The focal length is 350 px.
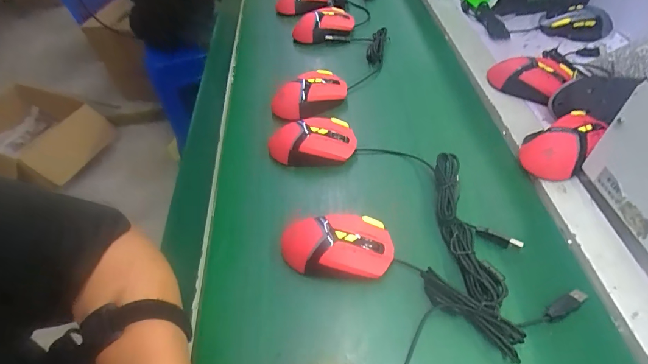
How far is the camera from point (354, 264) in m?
0.355

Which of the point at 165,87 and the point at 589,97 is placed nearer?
the point at 589,97

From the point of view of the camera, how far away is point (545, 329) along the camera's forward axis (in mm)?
329

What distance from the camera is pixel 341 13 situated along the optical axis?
2.443 ft

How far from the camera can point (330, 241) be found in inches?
14.29

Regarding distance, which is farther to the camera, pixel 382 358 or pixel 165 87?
pixel 165 87

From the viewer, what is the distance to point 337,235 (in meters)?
0.363

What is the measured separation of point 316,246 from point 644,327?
0.315 meters

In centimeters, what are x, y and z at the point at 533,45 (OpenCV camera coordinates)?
(39.5, -25.7, 65.2)

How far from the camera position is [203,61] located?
1171 millimetres

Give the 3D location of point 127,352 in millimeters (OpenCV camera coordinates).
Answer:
(-147, 128, 259)

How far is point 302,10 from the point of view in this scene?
2.698ft

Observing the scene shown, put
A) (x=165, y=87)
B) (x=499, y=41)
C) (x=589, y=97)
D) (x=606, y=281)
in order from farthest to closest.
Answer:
(x=165, y=87) > (x=499, y=41) > (x=589, y=97) > (x=606, y=281)

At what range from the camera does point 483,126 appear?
57.7 centimetres

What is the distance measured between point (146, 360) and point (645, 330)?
434 mm

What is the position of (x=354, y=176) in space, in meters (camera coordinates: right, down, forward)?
(0.042, -0.007, 0.472)

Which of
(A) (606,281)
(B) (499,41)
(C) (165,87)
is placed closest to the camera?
(A) (606,281)

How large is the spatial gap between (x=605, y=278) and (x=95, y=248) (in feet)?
1.634

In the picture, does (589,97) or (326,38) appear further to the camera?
(326,38)

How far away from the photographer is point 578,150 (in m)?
0.426

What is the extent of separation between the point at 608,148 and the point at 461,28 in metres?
0.446

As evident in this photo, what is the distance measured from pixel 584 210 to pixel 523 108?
202 mm

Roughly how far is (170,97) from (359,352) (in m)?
1.174
